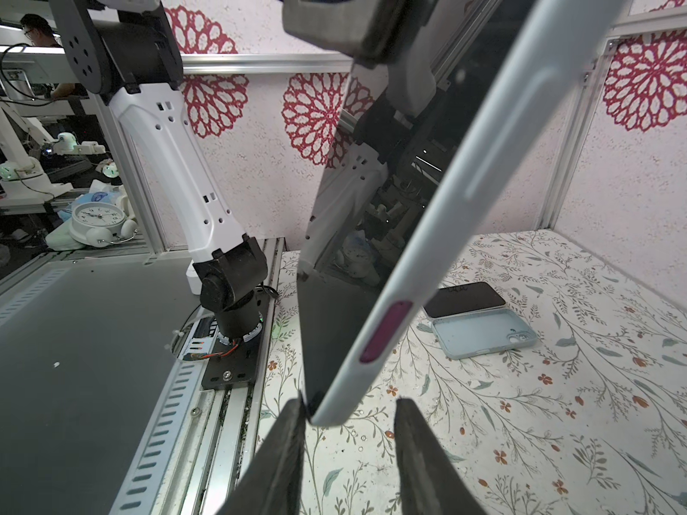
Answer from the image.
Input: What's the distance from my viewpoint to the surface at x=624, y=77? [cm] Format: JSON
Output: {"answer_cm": 57.9}
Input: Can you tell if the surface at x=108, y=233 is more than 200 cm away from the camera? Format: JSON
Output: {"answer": false}
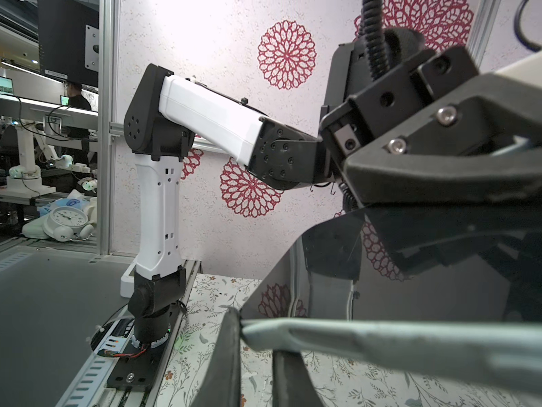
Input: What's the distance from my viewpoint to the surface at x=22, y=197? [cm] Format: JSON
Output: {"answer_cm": 91.0}
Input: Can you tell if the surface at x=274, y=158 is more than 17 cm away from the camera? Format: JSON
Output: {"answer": true}
